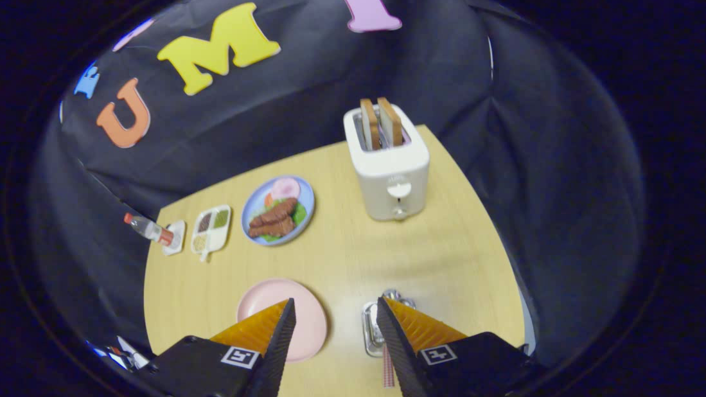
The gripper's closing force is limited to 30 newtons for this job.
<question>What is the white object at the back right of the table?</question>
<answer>It is a toaster with slices of bread sticking out of the top.</answer>
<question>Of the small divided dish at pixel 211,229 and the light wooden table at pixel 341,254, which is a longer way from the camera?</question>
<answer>the small divided dish</answer>
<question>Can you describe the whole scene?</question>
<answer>A two-fingered gripper reaches over a light wooden table set with a toaster, a blue plate of food, an empty pink plate, a divided dish and a small bottle. Dark fabric surrounds the table, with large colourful letters on it.</answer>
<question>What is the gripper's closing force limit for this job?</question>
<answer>30 newtons</answer>
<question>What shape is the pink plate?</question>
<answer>The pink plate is round.</answer>
